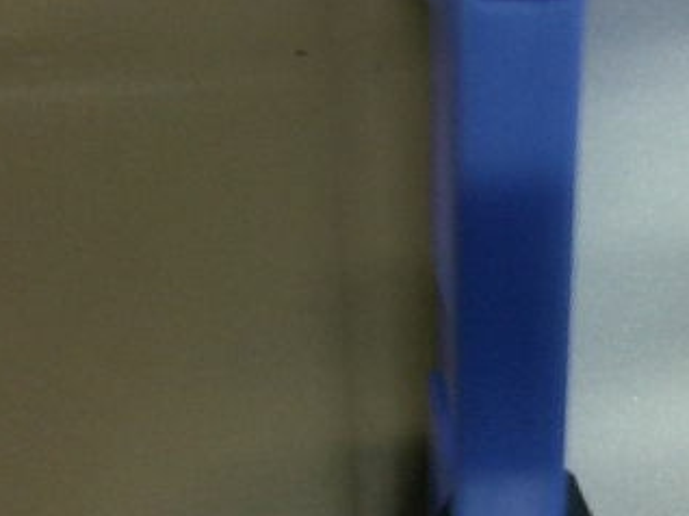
1. distance the blue wall at (510, 196) and the point at (404, 501)
A rough figure will do.
approx. 140 mm
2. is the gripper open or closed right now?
Can't tell, no pair of gripper fingers is clearly visible in this view.
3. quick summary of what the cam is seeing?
A blurry close-up of a blue vertical bar between a dull brownish surface on the left and a shiny pale grey one on the right.
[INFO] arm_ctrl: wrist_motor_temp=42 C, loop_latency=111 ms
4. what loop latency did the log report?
The loop latency was 111 ms.
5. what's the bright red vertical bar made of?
No red bar here, it's blue.
